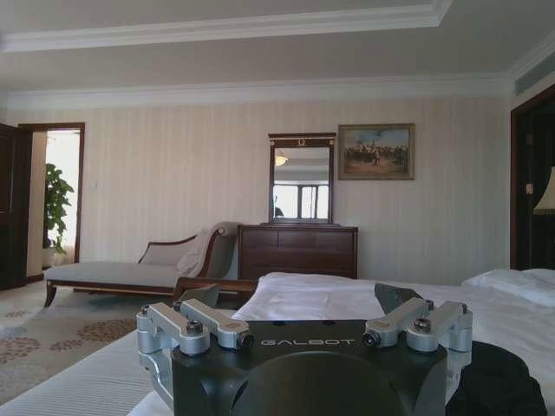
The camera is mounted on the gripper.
Compare point (186, 126) with point (499, 228): which one is closer to the camera?
Point (499, 228)
Pick the farther one: point (408, 33) or point (144, 258).
Point (144, 258)
Point (295, 145) — depth? No need to be exact. Write numbers in words.
Three hundred seventy-four centimetres
What's the depth of point (224, 143) in this frame? No need to be exact. Write numbers in words.
Three hundred ninety centimetres
Depth to point (187, 250), please. No need to be exact. Write numbers in words.
Three hundred seventy-three centimetres
Please estimate how far point (499, 228) lies from point (144, 258). No need to be exact. Write numbers in words.
Three hundred eighty-two centimetres
